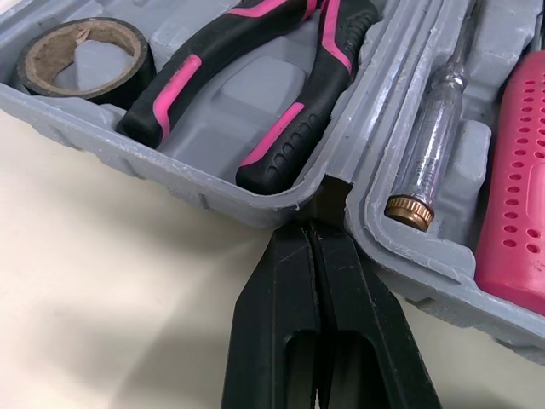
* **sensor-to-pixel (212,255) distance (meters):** 0.103
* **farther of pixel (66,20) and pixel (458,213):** pixel (66,20)
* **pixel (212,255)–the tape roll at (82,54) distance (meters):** 0.081
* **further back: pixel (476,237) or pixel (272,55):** pixel (272,55)
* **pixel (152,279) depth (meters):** 0.100
